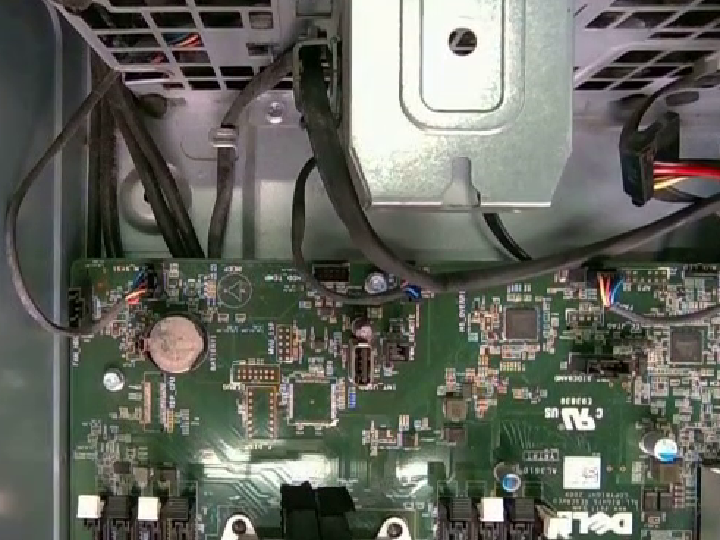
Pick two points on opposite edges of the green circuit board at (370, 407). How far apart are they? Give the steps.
Real size ≈ 23.0 cm
Opposite edges: (71, 360), (706, 460)
Apparent size = sqrt((706 - 71)^2 + (460 - 360)^2) = 643 px
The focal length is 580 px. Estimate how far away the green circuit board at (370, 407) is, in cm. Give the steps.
Depth = focal length * real size / apparent size = 580 * 23.0 / 643 = 20.7 cm
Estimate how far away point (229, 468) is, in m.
0.210
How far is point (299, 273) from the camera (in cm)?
20.6
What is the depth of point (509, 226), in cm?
21.8
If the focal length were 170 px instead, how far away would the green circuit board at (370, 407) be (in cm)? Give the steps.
Depth = focal length * real size / apparent size = 170 * 23.0 / 643 = 6.1 cm
